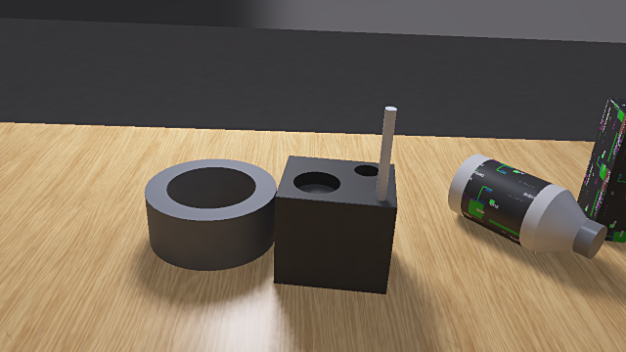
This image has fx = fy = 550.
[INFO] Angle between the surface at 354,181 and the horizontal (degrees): 0
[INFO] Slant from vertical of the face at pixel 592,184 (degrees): 0
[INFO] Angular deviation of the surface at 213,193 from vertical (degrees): 0
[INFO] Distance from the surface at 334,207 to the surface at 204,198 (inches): 6.6
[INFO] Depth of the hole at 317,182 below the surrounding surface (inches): 0.4
